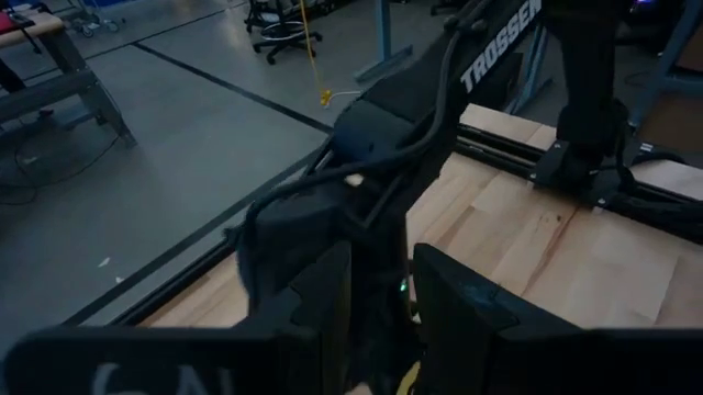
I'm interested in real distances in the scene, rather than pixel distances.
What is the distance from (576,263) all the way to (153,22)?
5546mm

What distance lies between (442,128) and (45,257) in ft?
7.66

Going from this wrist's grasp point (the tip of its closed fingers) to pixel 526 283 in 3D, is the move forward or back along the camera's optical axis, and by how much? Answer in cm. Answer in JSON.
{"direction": "forward", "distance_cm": 39.1}

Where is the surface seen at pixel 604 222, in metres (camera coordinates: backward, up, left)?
(-0.567, -0.035, -0.404)

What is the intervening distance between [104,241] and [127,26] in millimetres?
3899

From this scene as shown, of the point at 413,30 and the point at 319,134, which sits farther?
the point at 413,30

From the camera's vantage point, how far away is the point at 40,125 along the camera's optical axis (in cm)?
266.9

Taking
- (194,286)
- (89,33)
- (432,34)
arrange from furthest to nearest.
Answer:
(89,33) > (432,34) > (194,286)

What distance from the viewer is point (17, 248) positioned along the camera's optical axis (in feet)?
6.22

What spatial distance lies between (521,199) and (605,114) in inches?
7.49

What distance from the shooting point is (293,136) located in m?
2.43

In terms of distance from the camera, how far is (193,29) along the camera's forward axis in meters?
4.27

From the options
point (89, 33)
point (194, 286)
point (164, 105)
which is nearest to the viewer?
point (194, 286)

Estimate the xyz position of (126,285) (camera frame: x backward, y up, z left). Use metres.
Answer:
(-1.653, -0.401, 1.064)

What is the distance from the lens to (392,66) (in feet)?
10.08

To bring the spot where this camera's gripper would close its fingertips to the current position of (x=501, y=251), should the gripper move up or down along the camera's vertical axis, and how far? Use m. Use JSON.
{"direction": "down", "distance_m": 0.060}

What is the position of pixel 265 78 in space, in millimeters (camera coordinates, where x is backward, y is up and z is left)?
(-3130, 1079, 781)

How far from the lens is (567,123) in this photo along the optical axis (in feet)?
1.67

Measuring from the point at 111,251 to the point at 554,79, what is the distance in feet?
10.25

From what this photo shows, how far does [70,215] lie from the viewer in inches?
80.95

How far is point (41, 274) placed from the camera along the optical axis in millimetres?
1753

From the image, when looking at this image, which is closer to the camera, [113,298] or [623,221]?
[623,221]

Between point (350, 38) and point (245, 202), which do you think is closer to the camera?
point (245, 202)

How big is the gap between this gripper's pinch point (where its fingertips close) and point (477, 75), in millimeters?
191

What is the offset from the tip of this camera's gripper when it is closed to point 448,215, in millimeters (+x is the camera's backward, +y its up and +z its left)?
(-499, -7, -152)

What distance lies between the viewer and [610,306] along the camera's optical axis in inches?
18.31

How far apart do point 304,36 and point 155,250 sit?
8.263 ft
